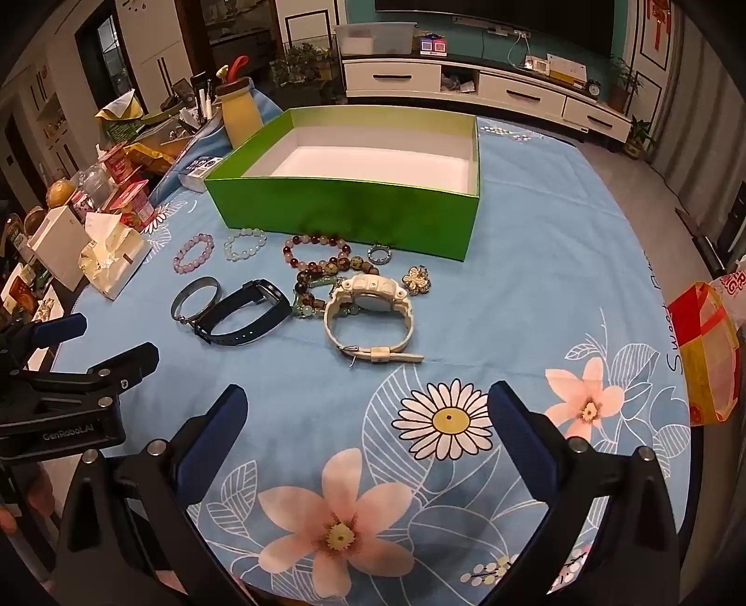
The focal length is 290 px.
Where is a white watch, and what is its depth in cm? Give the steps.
Position in the image: (376, 293)
Opposite edges: (374, 274), (374, 361)
Size in the image = 361 − 274 = 87 px
Physical size ≈ 6.0 cm
Distance = focal length × physical size / size in the image = 290 × 6.0 / 87 = 20.0 cm
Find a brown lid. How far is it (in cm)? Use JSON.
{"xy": [242, 83], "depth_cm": 34.2}
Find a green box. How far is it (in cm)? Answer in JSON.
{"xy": [327, 169], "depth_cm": 35.7}
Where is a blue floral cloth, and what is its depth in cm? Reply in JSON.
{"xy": [363, 485], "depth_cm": 15.9}
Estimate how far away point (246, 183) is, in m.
0.241
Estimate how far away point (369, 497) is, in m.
0.154
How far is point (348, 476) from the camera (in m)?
0.163
